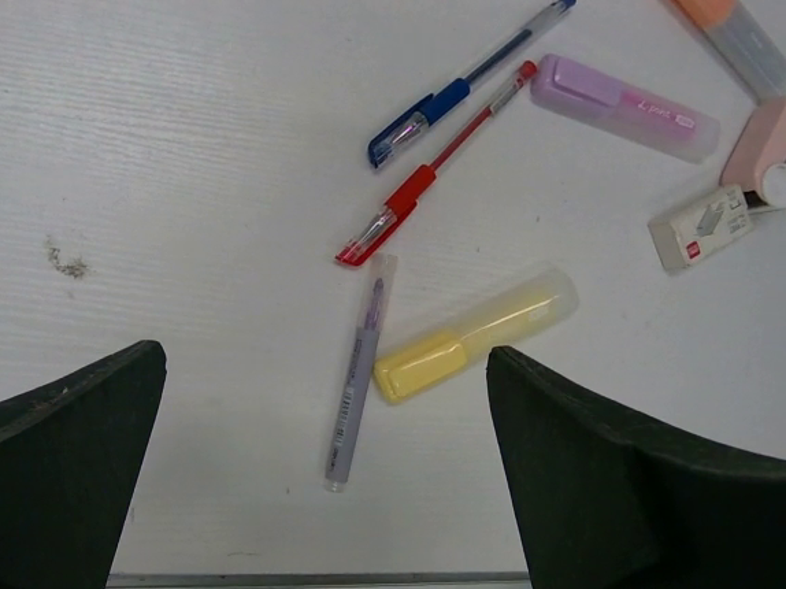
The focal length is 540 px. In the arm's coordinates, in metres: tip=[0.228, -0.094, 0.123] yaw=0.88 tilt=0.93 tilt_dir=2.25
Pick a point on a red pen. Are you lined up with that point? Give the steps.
Red pen: pixel (400, 203)
Going straight down, the gripper lands at: (270, 332)
Error right in the image ≈ 0.062 m
Error up in the image ≈ 0.063 m
Image right, in the arm's axes = (cos(yaw), sin(yaw)) = (cos(0.88), sin(0.88)) = (0.637, 0.771)
Image up, in the arm's axes = (-sin(yaw), cos(yaw)) = (-0.771, 0.637)
Move = error right × image right + error up × image up = 0.062 × (0.637, 0.771) + 0.063 × (-0.771, 0.637) = (-0.009, 0.088) m
New position = tip + move = (0.228, -0.094) + (-0.009, 0.088) = (0.219, -0.006) m
Distance to move = √((-0.009)² + 0.088²) = 0.088 m
Lined up (within 0.02 m)? 0.088 ≥ 0.02, so no
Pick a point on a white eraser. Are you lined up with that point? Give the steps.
White eraser: pixel (690, 233)
Going straight down, the gripper lands at: (270, 332)
Error right in the image ≈ 0.229 m
Error up in the image ≈ 0.054 m
Image right, in the arm's axes = (cos(yaw), sin(yaw)) = (cos(0.88), sin(0.88)) = (0.637, 0.771)
Image up, in the arm's axes = (-sin(yaw), cos(yaw)) = (-0.771, 0.637)
Move = error right × image right + error up × image up = 0.229 × (0.637, 0.771) + 0.054 × (-0.771, 0.637) = (0.104, 0.211) m
New position = tip + move = (0.228, -0.094) + (0.104, 0.211) = (0.332, 0.117) m
Distance to move = √(0.104² + 0.211²) = 0.235 m
Lined up (within 0.02 m)? 0.235 ≥ 0.02, so no
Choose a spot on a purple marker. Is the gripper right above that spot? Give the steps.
Purple marker: pixel (577, 92)
Going straight down, the gripper lands at: (270, 332)
Error right in the image ≈ 0.156 m
Error up in the image ≈ 0.125 m
Image right, in the arm's axes = (cos(yaw), sin(yaw)) = (cos(0.88), sin(0.88)) = (0.637, 0.771)
Image up, in the arm's axes = (-sin(yaw), cos(yaw)) = (-0.771, 0.637)
Move = error right × image right + error up × image up = 0.156 × (0.637, 0.771) + 0.125 × (-0.771, 0.637) = (0.003, 0.200) m
New position = tip + move = (0.228, -0.094) + (0.003, 0.200) = (0.231, 0.106) m
Distance to move = √(0.003² + 0.200²) = 0.200 m
Lined up (within 0.02 m)? 0.200 ≥ 0.02, so no
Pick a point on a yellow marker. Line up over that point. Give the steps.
Yellow marker: pixel (541, 302)
Going straight down, the gripper lands at: (270, 332)
Error right in the image ≈ 0.146 m
Error up in the image ≈ 0.015 m
Image right, in the arm's axes = (cos(yaw), sin(yaw)) = (cos(0.88), sin(0.88)) = (0.637, 0.771)
Image up, in the arm's axes = (-sin(yaw), cos(yaw)) = (-0.771, 0.637)
Move = error right × image right + error up × image up = 0.146 × (0.637, 0.771) + 0.015 × (-0.771, 0.637) = (0.081, 0.122) m
New position = tip + move = (0.228, -0.094) + (0.081, 0.122) = (0.309, 0.028) m
Distance to move = √(0.081² + 0.122²) = 0.146 m
Already lined up (within 0.02 m)? 0.146 ≥ 0.02, so no
